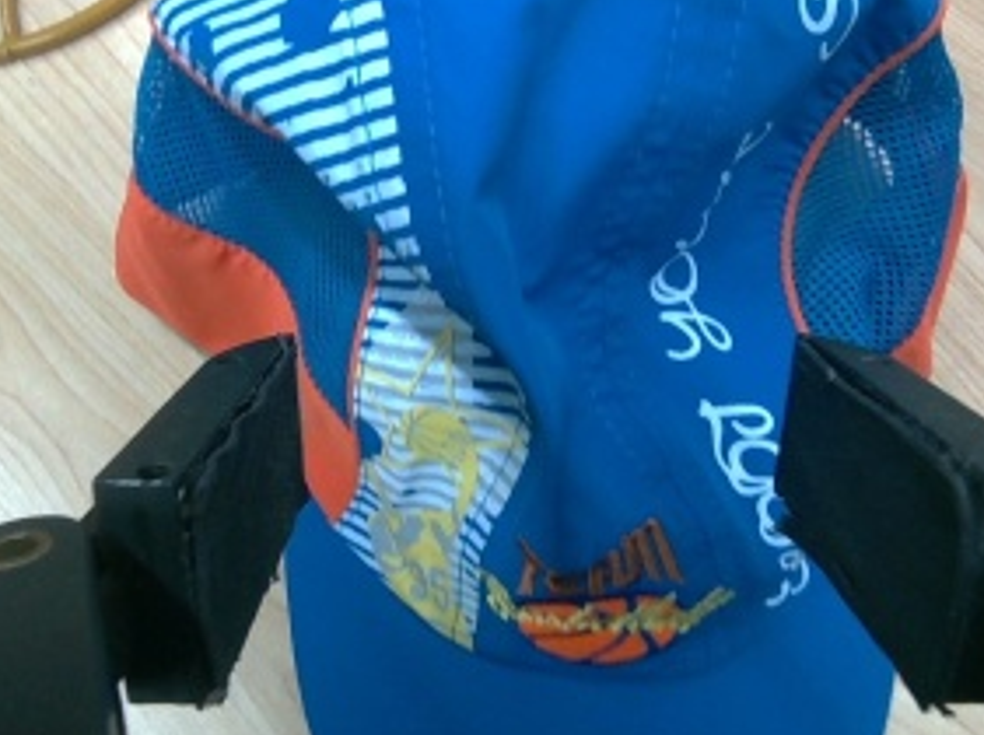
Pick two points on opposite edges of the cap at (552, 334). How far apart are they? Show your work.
Real size ~ 17.1 cm
Edges: (187, 334), (929, 334)
Size in the image = 929 - 187 = 742 px
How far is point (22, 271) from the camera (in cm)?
21.4
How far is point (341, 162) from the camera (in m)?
0.10
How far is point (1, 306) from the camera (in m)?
0.21
